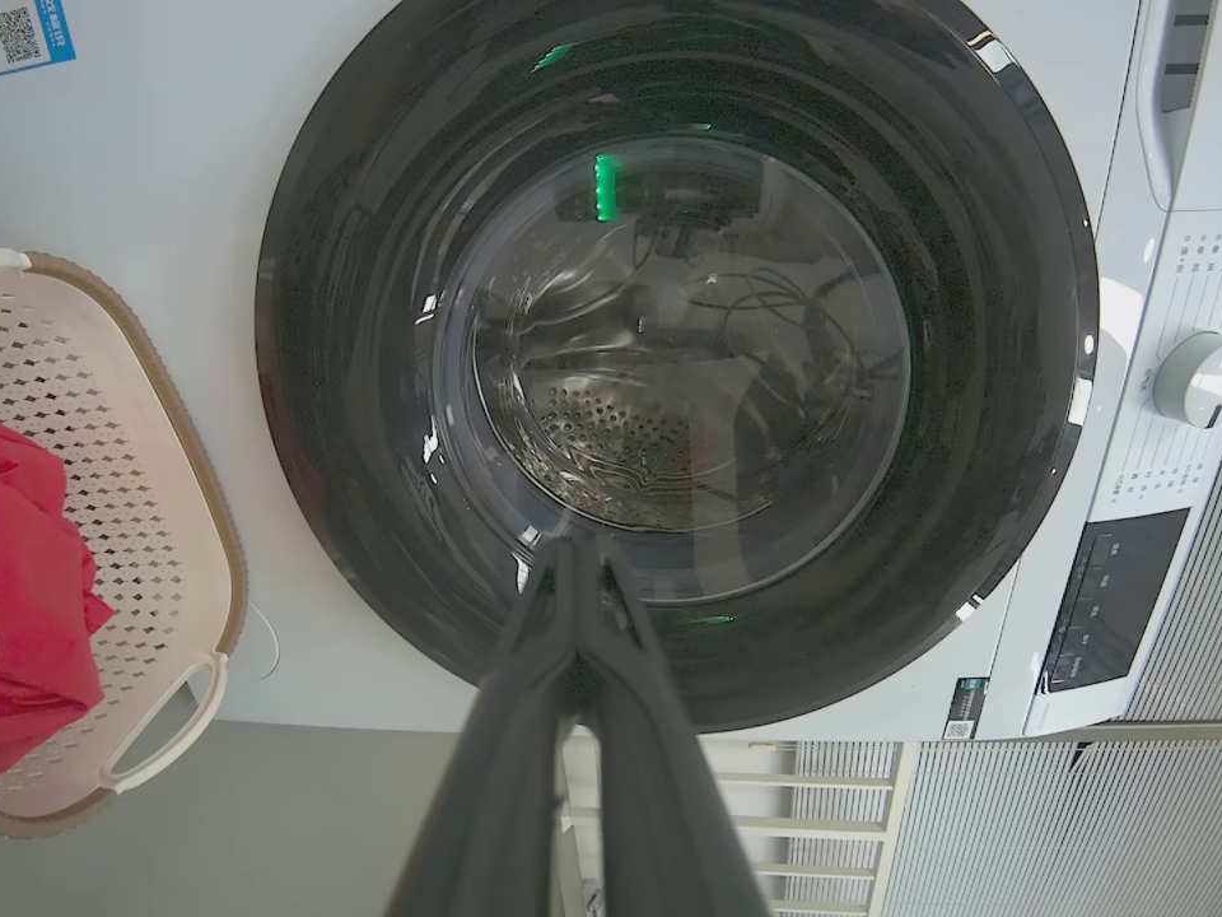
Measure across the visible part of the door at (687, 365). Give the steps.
True size ≈ 42.2 cm
Opposite edges: (259, 365), (1091, 365)
Size in the image = 1091 - 259 = 832 px
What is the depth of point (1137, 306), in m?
0.31
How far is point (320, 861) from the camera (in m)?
0.70
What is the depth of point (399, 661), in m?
0.47
